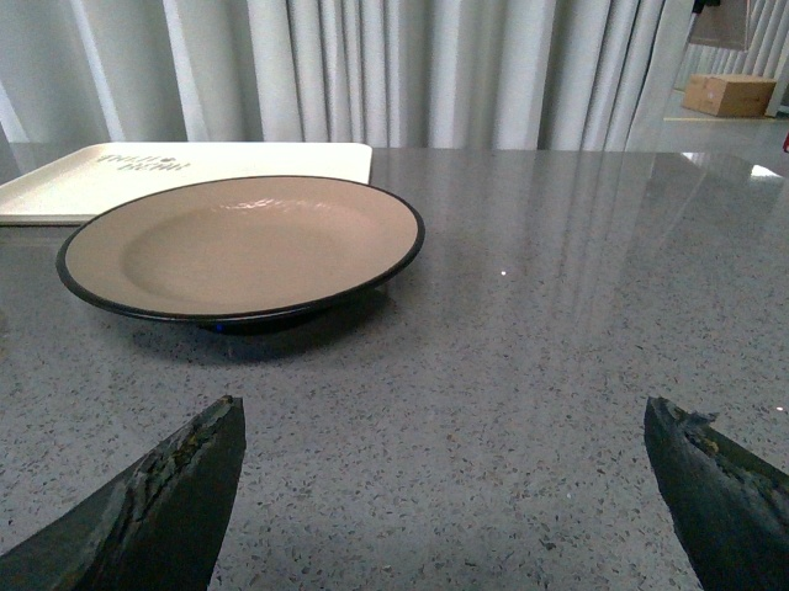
**The wide shallow taupe-brown plate at (253, 249) — how far ahead of the fingertips along the approach axis? I need it in cm. Round it.**
26 centimeters

**The wide shallow taupe-brown plate at (253, 249), relative to the gripper: left side or right side?**
Left

